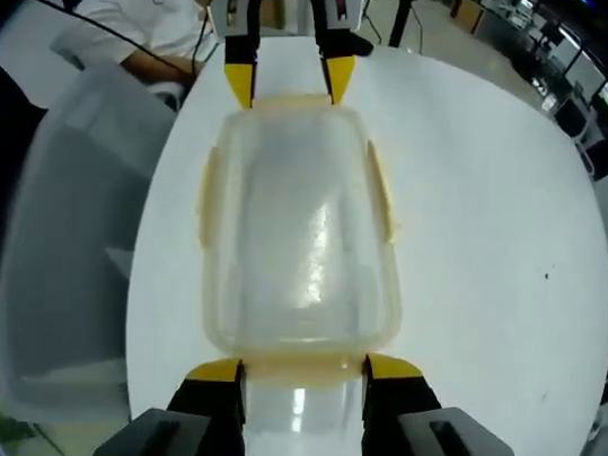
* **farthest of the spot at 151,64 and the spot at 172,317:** The spot at 151,64
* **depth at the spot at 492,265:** 0.23 meters
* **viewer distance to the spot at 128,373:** 0.18 meters
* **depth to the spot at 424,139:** 0.29 meters
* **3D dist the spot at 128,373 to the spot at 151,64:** 0.68 meters
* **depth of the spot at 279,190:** 0.20 meters
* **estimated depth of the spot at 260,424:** 0.17 meters
